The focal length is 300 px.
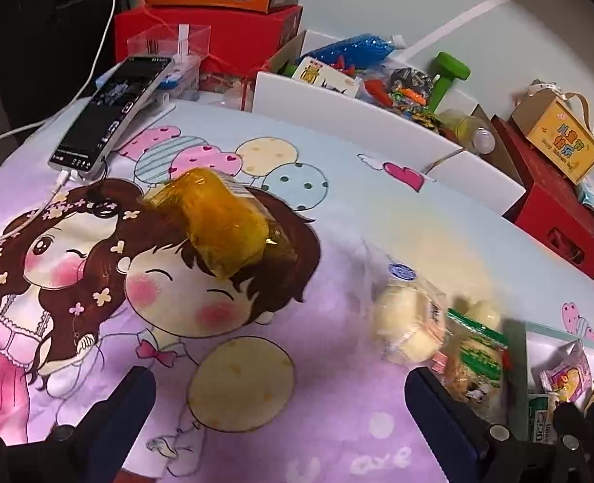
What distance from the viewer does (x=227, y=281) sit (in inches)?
8.00

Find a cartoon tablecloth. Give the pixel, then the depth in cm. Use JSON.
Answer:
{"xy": [260, 461], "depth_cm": 14.1}

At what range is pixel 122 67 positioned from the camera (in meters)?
0.27

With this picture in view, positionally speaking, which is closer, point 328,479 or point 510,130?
point 328,479

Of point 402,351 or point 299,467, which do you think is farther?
point 402,351

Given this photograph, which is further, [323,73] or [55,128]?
[323,73]

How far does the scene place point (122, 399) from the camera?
0.07 meters

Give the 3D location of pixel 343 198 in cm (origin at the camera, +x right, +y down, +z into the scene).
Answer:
(4.4, -4.1, 28.0)

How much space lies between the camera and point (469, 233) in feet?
1.01

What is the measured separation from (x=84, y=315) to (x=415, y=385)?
20.2 cm

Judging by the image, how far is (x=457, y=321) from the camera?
0.646 ft

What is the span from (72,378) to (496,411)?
33.8 cm

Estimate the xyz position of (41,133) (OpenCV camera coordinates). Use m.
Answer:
(-0.309, -0.151, 0.252)

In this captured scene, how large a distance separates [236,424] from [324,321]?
92 mm

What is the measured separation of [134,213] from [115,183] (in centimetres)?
4.8

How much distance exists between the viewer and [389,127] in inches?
13.79

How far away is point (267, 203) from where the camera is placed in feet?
0.84

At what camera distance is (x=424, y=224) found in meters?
0.29
